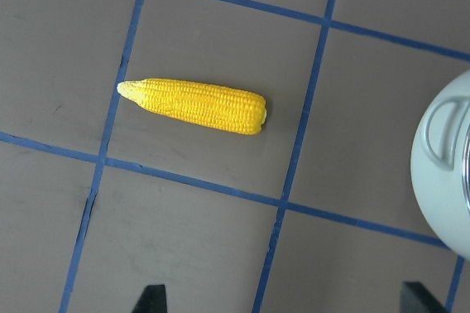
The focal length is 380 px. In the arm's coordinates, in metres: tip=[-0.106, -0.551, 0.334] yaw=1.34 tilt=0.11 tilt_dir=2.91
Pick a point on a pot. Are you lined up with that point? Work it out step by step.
Pot: pixel (462, 148)
Spot straight below the gripper: (260, 201)
Error right in the image: about 0.189 m
Error up in the image: about 0.063 m
Image right, in the arm's axes = (cos(yaw), sin(yaw)) = (cos(1.34), sin(1.34)) = (0.229, 0.973)
Image up, in the arm's axes = (-sin(yaw), cos(yaw)) = (-0.973, 0.229)
Move = error right * image right + error up * image up = 0.189 * (0.229, 0.973) + 0.063 * (-0.973, 0.229) = (-0.018, 0.198) m
New position = tip + move = (-0.106, -0.551) + (-0.018, 0.198) = (-0.124, -0.353) m
Length of the move = sqrt((-0.018)^2 + 0.198^2) = 0.199 m
Lined up (within 0.02 m)? 0.199 >= 0.02, so no
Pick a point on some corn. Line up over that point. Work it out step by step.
Corn: pixel (208, 105)
Spot straight below the gripper: (260, 201)
Error right in the image: about -0.059 m
Error up in the image: about 0.118 m
Image right, in the arm's axes = (cos(yaw), sin(yaw)) = (cos(1.34), sin(1.34)) = (0.229, 0.973)
Image up, in the arm's axes = (-sin(yaw), cos(yaw)) = (-0.973, 0.229)
Move = error right * image right + error up * image up = -0.059 * (0.229, 0.973) + 0.118 * (-0.973, 0.229) = (-0.128, -0.030) m
New position = tip + move = (-0.106, -0.551) + (-0.128, -0.030) = (-0.234, -0.581) m
Length of the move = sqrt((-0.128)^2 + (-0.030)^2) = 0.131 m
Lined up already (within 0.02 m)? 0.131 >= 0.02, so no
